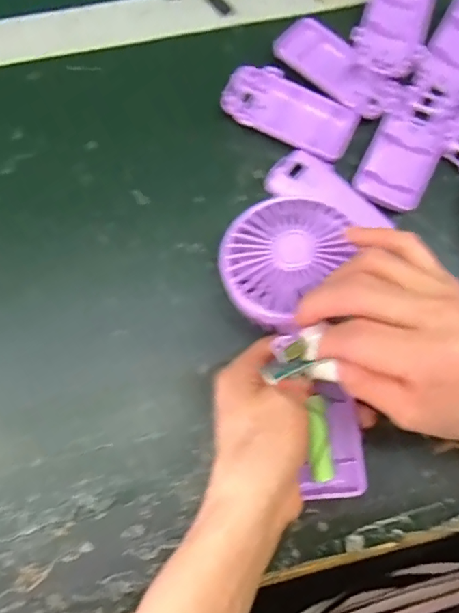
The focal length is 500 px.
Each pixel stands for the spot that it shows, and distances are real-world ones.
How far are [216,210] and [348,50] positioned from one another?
164 millimetres

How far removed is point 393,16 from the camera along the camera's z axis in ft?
1.295

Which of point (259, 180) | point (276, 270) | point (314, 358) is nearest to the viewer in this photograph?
point (314, 358)

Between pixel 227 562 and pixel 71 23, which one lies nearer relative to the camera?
pixel 227 562

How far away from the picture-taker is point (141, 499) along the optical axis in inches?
12.65

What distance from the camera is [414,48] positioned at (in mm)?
374

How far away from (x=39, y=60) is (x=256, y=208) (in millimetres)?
215

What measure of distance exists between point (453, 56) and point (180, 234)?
0.861 feet

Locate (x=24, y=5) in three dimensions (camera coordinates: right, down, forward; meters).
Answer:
(-0.251, -0.369, 0.610)

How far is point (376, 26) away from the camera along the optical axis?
1.272 feet

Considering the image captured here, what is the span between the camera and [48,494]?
32.2 cm

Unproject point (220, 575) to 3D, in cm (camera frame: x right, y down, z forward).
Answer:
(-0.4, 13.0, 24.2)

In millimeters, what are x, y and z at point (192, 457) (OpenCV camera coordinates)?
(-24, 98, 324)

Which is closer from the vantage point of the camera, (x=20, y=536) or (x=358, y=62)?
(x=20, y=536)

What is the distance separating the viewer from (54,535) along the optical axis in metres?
0.308

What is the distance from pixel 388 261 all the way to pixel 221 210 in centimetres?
15.8

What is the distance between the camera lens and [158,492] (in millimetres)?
322

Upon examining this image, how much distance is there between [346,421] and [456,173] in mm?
216

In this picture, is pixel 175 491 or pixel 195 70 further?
pixel 195 70

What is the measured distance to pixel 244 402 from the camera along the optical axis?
26.3 centimetres

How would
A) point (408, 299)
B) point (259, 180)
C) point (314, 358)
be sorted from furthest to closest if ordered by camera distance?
point (259, 180)
point (314, 358)
point (408, 299)

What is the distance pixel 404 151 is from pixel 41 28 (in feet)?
0.958

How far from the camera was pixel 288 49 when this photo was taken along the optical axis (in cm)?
38.9
